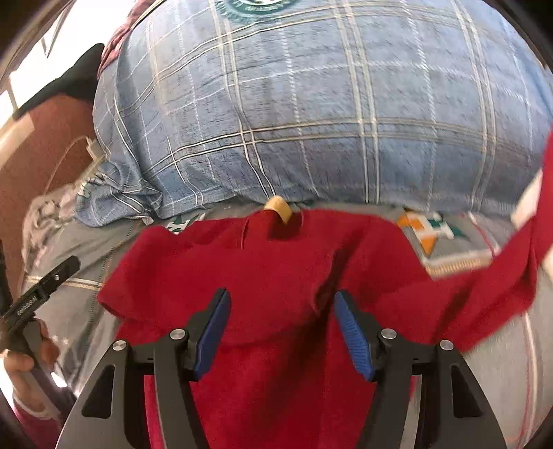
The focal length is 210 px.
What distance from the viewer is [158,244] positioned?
9.04 inches

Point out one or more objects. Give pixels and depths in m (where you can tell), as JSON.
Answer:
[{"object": "red garment", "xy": [276, 275]}, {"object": "large blue plaid pillow", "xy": [311, 103], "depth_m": 0.202}, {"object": "tan neck label", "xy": [278, 207], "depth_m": 0.228}]

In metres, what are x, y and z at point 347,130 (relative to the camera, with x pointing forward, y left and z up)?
(0.204, -0.073, 0.114)

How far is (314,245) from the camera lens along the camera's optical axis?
0.180 metres

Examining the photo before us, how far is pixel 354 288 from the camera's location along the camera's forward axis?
0.481 ft

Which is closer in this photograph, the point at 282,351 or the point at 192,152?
the point at 282,351

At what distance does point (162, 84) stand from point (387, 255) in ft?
1.299

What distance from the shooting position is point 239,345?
14.0 cm

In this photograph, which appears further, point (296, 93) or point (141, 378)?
point (296, 93)

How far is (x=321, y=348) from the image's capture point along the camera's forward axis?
13.0 centimetres

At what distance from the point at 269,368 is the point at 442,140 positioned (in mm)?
268

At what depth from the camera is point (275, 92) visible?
0.682ft

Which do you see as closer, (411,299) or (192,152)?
(411,299)

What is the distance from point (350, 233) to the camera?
0.189 metres

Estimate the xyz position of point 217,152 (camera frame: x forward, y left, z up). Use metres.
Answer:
(0.274, 0.087, 0.115)

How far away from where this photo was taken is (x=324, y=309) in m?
0.142

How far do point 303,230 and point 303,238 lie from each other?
0.062ft

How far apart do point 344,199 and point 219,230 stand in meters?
0.166
